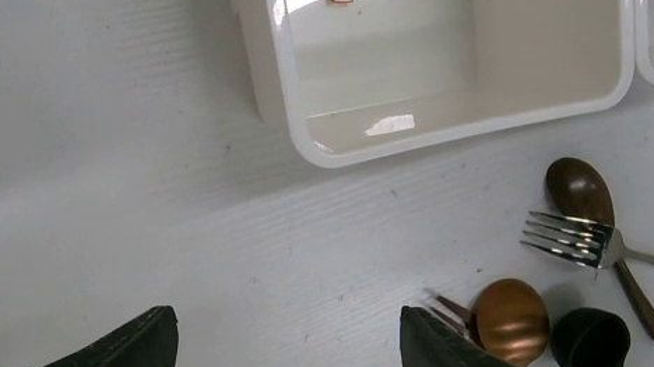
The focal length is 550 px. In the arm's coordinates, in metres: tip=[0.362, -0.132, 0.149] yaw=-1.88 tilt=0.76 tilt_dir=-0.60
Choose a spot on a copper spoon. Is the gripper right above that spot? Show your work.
Copper spoon: pixel (576, 187)
Where the gripper would land: (223, 247)
Gap right in the image ~ 0.204 m
Gap up in the image ~ 0.027 m
Image right, in the arm's axes = (cos(yaw), sin(yaw)) = (cos(-1.88), sin(-1.88)) = (-0.304, -0.953)
Image up, in the arm's axes = (-sin(yaw), cos(yaw)) = (0.953, -0.304)
Move = gap right * image right + gap up * image up = 0.204 * (-0.304, -0.953) + 0.027 * (0.953, -0.304) = (-0.036, -0.203) m
New position = tip + move = (0.362, -0.132) + (-0.036, -0.203) = (0.326, -0.335) m
Distance to move = sqrt((-0.036)**2 + (-0.203)**2) = 0.206 m
Lined up (within 0.02 m)? 0.206 >= 0.02, so no
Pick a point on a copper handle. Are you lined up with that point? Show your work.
Copper handle: pixel (647, 314)
Where the gripper would land: (223, 247)
Gap right in the image ~ 0.279 m
Gap up in the image ~ -0.058 m
Image right, in the arm's axes = (cos(yaw), sin(yaw)) = (cos(-1.88), sin(-1.88)) = (-0.304, -0.953)
Image up, in the arm's axes = (-sin(yaw), cos(yaw)) = (0.953, -0.304)
Move = gap right * image right + gap up * image up = 0.279 * (-0.304, -0.953) + (-0.058) * (0.953, -0.304) = (-0.140, -0.248) m
New position = tip + move = (0.362, -0.132) + (-0.140, -0.248) = (0.222, -0.380) m
Distance to move = sqrt((-0.140)**2 + (-0.248)**2) = 0.285 m
Lined up (within 0.02 m)? 0.285 >= 0.02, so no
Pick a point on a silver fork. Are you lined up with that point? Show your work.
Silver fork: pixel (586, 243)
Where the gripper would land: (223, 247)
Gap right in the image ~ 0.219 m
Gap up in the image ~ -0.007 m
Image right, in the arm's axes = (cos(yaw), sin(yaw)) = (cos(-1.88), sin(-1.88)) = (-0.304, -0.953)
Image up, in the arm's axes = (-sin(yaw), cos(yaw)) = (0.953, -0.304)
Move = gap right * image right + gap up * image up = 0.219 * (-0.304, -0.953) + (-0.007) * (0.953, -0.304) = (-0.073, -0.207) m
New position = tip + move = (0.362, -0.132) + (-0.073, -0.207) = (0.289, -0.339) m
Distance to move = sqrt((-0.073)**2 + (-0.207)**2) = 0.219 m
Lined up (within 0.02 m)? 0.219 >= 0.02, so no
